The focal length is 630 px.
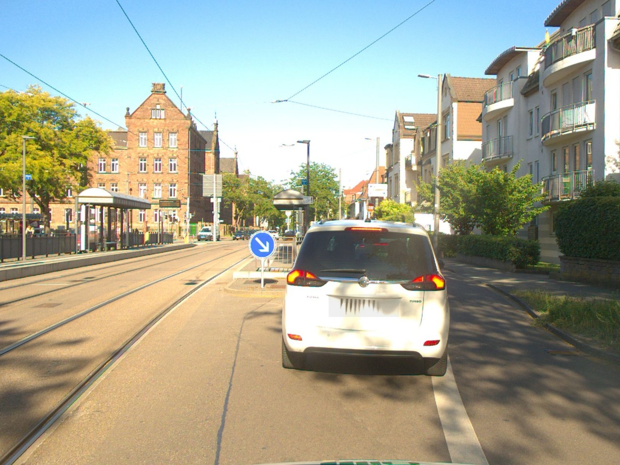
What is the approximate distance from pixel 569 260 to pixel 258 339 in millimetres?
12983

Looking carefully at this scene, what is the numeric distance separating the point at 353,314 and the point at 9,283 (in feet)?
48.1

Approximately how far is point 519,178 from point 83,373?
26324 mm

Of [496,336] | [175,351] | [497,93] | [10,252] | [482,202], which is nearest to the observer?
[175,351]

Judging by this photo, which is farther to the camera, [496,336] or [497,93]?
[497,93]

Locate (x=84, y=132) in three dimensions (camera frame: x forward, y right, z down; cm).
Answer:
(5591, -1985, -835)

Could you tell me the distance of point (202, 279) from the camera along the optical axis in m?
19.3

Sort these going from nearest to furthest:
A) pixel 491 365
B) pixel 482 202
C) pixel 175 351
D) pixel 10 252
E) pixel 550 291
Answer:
pixel 491 365 < pixel 175 351 < pixel 550 291 < pixel 10 252 < pixel 482 202

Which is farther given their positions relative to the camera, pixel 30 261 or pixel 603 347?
pixel 30 261

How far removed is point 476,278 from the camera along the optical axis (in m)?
20.9

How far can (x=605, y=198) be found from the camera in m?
16.5

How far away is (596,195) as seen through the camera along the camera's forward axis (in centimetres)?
1870

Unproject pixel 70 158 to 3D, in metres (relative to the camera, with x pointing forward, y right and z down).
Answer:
(56.95, -21.43, -6.32)

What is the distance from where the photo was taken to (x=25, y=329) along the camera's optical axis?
979 cm

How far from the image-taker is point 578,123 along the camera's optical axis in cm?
2592

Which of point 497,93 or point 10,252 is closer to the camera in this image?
point 10,252

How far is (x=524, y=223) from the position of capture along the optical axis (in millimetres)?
28490

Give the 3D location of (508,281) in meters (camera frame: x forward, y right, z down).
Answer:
(19.18, 6.15, 1.44)

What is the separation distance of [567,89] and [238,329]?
23.6 meters

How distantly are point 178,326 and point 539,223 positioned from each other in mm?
25207

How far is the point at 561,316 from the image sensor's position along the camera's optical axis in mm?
10598

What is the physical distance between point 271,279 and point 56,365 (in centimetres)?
1046

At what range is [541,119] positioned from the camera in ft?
102
